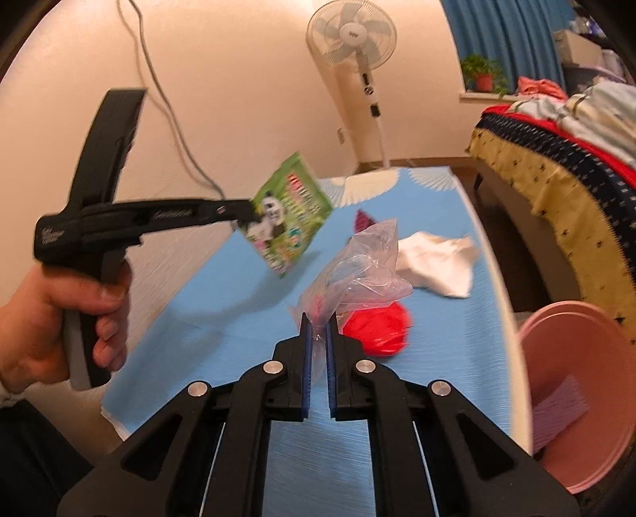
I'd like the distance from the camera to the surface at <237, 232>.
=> It's 497 mm away.
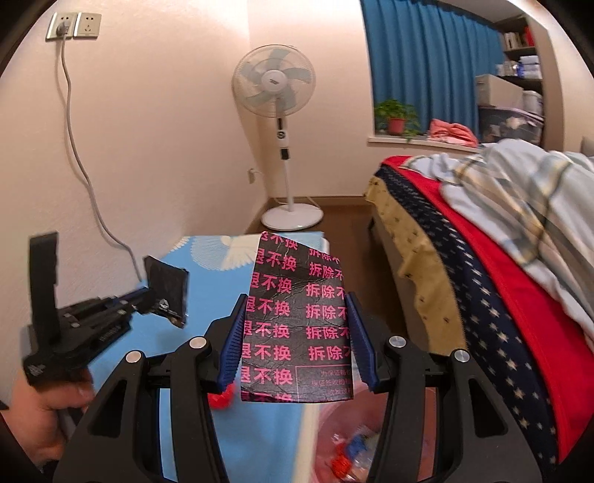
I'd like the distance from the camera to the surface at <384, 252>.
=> It's 1126 mm away.
